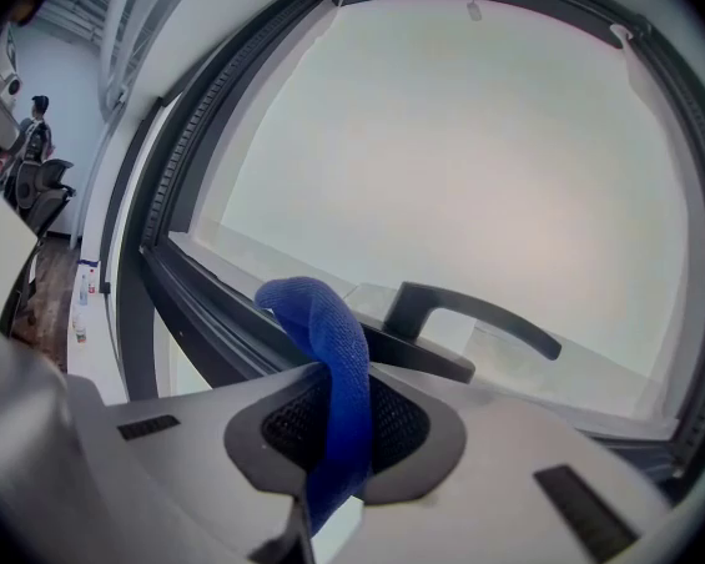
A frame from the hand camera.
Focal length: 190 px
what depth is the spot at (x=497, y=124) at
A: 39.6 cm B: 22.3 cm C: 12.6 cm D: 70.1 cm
C

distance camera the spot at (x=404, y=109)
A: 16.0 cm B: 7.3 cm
A

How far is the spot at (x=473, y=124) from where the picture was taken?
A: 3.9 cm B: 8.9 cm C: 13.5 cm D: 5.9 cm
C

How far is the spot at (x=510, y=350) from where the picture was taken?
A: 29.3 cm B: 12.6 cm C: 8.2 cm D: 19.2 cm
B

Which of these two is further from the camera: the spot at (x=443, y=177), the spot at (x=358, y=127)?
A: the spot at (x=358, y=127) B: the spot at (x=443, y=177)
A

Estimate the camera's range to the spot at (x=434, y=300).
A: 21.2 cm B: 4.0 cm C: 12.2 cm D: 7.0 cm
C

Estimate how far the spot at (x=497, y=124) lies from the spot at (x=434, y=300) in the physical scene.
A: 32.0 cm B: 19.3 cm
B

